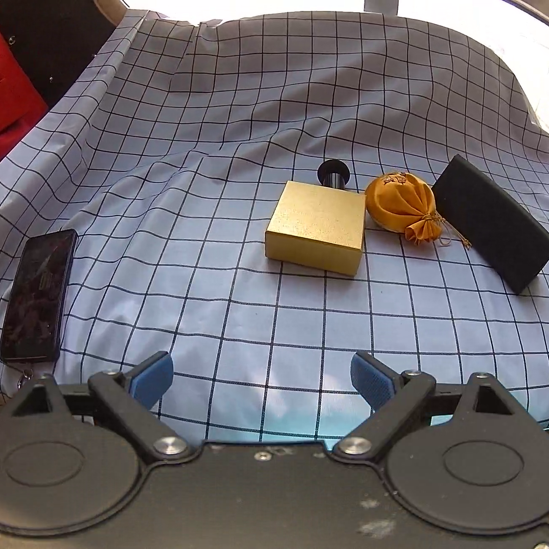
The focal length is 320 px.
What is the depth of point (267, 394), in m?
0.230
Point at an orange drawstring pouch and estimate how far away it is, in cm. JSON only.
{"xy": [400, 206], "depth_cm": 29.9}
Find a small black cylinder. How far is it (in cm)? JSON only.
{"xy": [333, 173], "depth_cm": 35.0}
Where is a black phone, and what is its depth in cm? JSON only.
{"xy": [37, 298], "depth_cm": 27.3}
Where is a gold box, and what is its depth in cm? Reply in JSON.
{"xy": [318, 228], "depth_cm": 27.9}
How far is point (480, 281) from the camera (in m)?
0.280
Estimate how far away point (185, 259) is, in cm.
30.9
